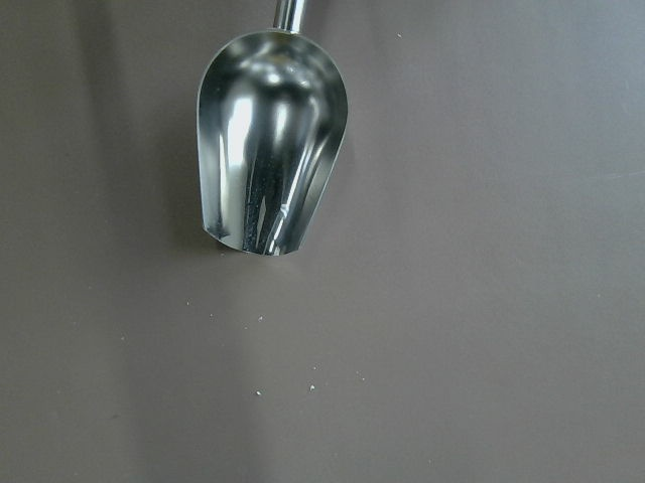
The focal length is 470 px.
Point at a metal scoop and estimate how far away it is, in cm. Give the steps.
Position in the image: (269, 150)
Edges: (272, 28), (272, 255)
Apparent span = 255 - 28 = 227 px
True span ≈ 14.4 cm
Distance = focal length * true span / apparent span = 470 * 14.4 / 227 = 29.8 cm
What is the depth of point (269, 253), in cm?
32.0
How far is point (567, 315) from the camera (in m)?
0.342
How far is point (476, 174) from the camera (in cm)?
33.8
